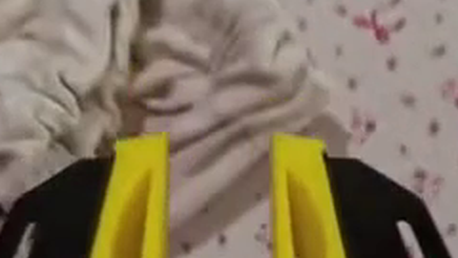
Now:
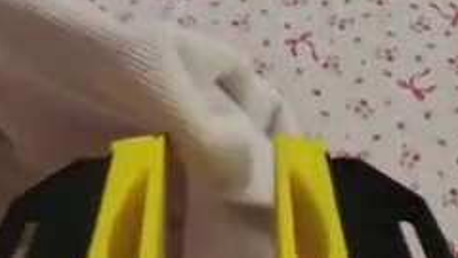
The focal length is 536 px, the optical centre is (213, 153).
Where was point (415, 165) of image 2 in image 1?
[367, 139]
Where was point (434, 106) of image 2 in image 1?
[402, 48]
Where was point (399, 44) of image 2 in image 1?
out of view
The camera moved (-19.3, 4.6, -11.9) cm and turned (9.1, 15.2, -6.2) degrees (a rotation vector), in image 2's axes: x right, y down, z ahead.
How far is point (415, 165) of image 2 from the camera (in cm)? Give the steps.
Same point in image 1: (367, 139)
Lens distortion: too large to triangulate
Depth ~ 51.0 cm
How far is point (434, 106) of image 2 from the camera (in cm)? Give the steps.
Same point in image 1: (402, 48)
Lens distortion: too large to triangulate
Depth ~ 54.0 cm
